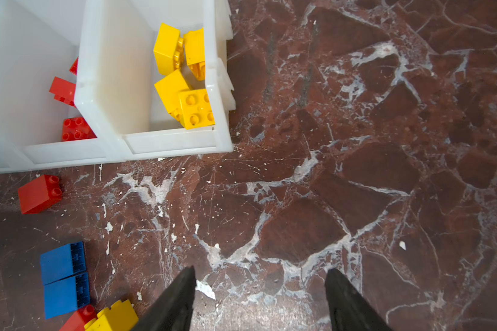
<question>If you cut out the yellow brick at column 197, row 111 and the blue lego at column 64, row 260 and pasted them in a row keeping their left-to-right order, which would be leftmost, the yellow brick at column 197, row 111 or the blue lego at column 64, row 260?</question>
<answer>The blue lego.</answer>
<question>If you crop this photo a little at a time from the bottom edge, which of the red lego at column 40, row 193 or the blue lego at column 64, row 260 gets cut off first?</question>
<answer>The blue lego.</answer>
<question>To approach the blue lego at column 64, row 260 from its side facing toward the gripper, should you come in from the left or right, in the camera's view?</question>
<answer>Right.</answer>
<question>To make more packing room between the gripper and the red lego at column 40, row 193, which direction should the red lego at column 40, row 193 be pushed, as seen from the camera, left or right?</question>
<answer>Left.</answer>
<question>If the picture were reflected across its vertical centre line, is the yellow brick at column 197, row 111 then to the right or left of the yellow lego at column 116, row 319?</question>
<answer>Left.</answer>
